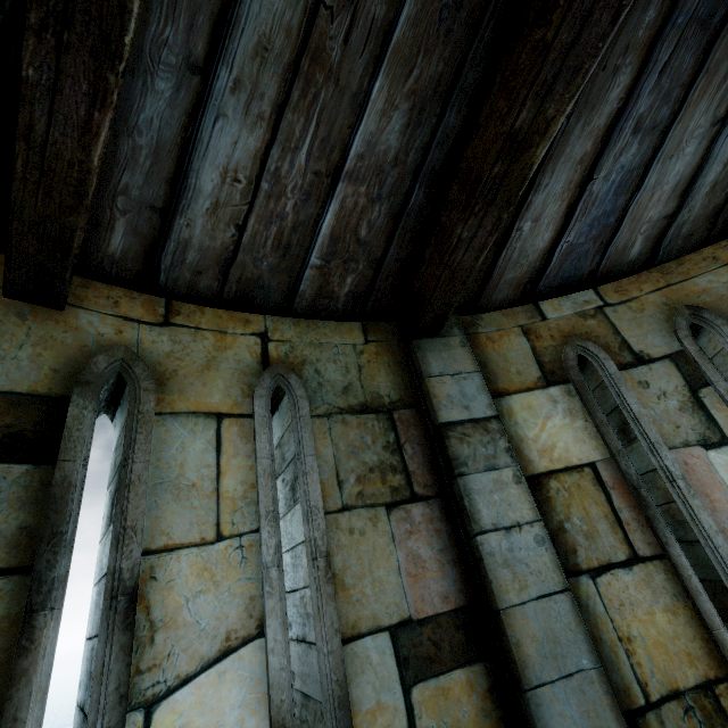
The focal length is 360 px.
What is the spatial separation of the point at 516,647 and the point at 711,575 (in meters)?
1.46

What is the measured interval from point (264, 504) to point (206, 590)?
0.46m

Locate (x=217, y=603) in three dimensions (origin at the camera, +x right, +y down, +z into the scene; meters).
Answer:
(-0.69, 1.13, 1.71)

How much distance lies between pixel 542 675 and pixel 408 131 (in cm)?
286

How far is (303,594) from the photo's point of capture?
2.02 m

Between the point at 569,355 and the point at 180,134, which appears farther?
the point at 569,355

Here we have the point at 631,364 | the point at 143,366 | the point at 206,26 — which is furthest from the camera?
the point at 631,364

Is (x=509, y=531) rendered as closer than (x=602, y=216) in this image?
Yes

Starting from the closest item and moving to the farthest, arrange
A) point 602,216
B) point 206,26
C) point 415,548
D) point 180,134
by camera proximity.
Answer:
point 206,26, point 180,134, point 415,548, point 602,216

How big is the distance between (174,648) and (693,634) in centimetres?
283

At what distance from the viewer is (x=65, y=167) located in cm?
137

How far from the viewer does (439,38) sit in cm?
149

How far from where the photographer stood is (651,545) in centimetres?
237

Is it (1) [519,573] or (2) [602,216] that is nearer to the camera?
(1) [519,573]

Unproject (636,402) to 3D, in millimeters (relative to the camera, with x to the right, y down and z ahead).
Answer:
(2071, 290, 2768)

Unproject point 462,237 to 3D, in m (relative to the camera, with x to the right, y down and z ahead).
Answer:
(0.56, -0.72, 2.08)

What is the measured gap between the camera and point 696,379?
9.14 feet

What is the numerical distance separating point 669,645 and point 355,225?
10.1 ft

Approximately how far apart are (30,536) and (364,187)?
221 cm

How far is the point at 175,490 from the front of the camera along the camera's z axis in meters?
1.87

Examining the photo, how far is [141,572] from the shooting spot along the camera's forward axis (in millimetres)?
1630

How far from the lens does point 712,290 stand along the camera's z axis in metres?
2.99

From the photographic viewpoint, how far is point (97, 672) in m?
1.41
